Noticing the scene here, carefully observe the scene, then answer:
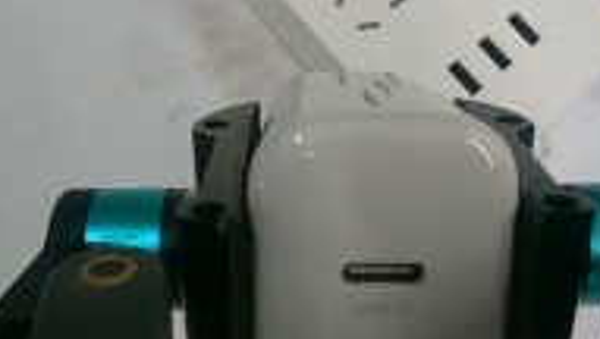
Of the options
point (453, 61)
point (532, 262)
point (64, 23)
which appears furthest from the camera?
point (64, 23)

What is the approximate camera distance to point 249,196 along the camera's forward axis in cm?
8.7

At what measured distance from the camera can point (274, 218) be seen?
8.5cm

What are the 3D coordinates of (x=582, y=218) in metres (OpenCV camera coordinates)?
(0.034, 0.006, 0.082)

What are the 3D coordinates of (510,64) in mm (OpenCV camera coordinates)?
(70, -35, 227)

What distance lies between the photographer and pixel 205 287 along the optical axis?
0.084 metres

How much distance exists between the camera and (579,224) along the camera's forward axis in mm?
82

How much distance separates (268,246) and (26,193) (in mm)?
174

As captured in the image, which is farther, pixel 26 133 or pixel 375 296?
pixel 26 133

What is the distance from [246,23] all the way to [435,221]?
0.612 feet

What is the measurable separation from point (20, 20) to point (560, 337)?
226mm

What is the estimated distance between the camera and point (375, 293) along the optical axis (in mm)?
86

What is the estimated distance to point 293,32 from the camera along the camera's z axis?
239 millimetres

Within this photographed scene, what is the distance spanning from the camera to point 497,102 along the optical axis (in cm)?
22.3

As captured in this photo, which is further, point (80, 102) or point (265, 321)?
point (80, 102)

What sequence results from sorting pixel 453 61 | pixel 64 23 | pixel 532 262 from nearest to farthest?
pixel 532 262 < pixel 453 61 < pixel 64 23

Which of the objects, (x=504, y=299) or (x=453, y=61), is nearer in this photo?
(x=504, y=299)

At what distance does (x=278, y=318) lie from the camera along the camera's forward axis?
0.088 m

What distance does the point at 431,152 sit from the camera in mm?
82

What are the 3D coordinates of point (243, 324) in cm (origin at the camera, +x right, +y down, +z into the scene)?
(-0.7, 2.0, 8.9)

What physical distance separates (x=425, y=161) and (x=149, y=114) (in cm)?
17.7

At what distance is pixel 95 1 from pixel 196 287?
7.75 inches
